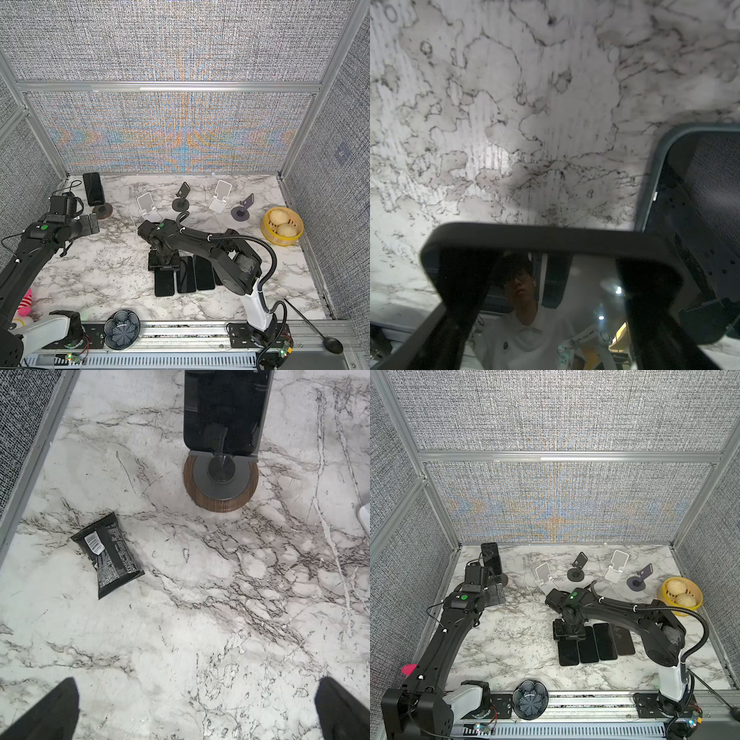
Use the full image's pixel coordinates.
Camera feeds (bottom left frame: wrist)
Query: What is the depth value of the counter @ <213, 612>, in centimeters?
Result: 27.5 cm.
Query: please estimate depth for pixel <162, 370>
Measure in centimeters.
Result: 34.5 cm.
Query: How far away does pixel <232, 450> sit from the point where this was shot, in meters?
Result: 0.235 m.
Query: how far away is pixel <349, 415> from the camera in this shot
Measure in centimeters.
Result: 31.9 cm.
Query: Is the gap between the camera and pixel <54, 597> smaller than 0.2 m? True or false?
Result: False.
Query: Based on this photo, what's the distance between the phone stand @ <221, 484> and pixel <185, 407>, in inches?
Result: 3.9 in.
